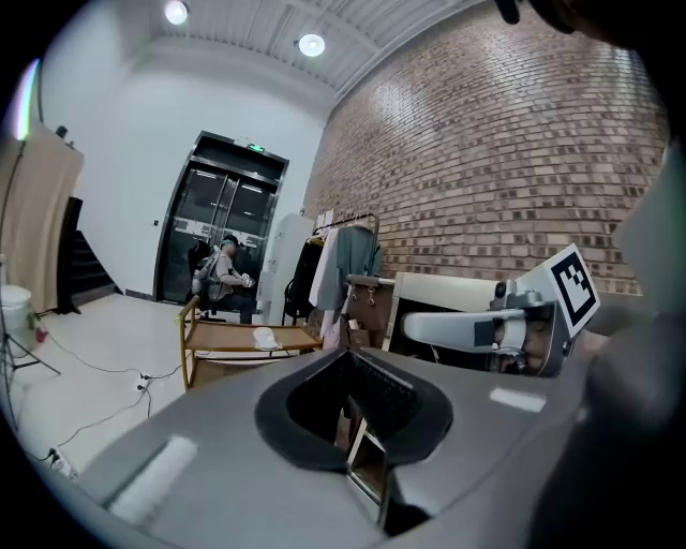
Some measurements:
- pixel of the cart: <215, 340>
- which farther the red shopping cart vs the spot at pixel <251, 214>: not found
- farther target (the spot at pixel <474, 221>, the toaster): not visible
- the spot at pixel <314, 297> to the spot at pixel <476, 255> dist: 97 cm
